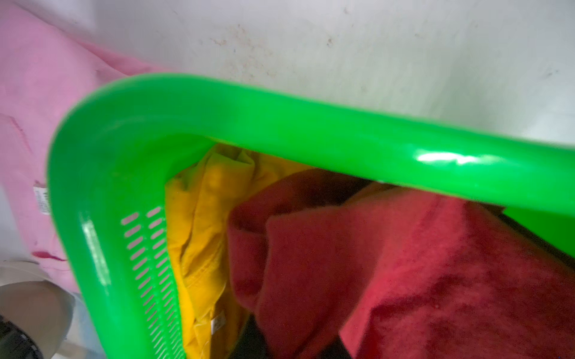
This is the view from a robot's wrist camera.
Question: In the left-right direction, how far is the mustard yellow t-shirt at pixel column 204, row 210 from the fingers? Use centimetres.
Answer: left: 5.0

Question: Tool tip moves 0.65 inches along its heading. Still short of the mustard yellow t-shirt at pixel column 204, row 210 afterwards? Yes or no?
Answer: Yes.

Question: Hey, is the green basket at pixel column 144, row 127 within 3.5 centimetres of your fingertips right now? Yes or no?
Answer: No.

